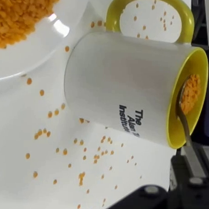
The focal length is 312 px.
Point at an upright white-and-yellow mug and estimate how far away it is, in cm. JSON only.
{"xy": [122, 81], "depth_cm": 22.9}
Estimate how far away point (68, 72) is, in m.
0.251
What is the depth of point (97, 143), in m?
0.328
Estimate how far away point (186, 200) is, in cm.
10.9
